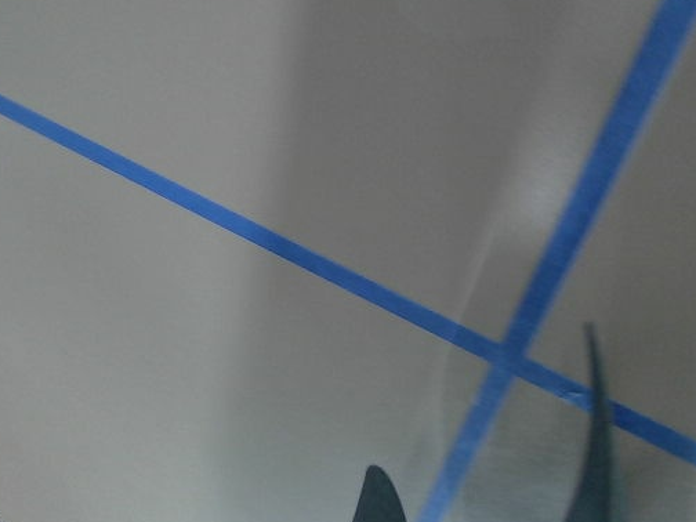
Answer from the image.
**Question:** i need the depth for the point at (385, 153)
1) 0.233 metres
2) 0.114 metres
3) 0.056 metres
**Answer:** 1

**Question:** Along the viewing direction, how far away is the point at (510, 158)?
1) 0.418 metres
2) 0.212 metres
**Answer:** 2

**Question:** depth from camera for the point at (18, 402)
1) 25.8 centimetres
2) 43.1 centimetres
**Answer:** 2

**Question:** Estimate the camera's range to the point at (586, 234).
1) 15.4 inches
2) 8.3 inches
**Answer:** 2

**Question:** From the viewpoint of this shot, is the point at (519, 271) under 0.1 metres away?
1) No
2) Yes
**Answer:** 1

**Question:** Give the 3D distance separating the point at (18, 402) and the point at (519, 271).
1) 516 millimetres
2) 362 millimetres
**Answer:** 2

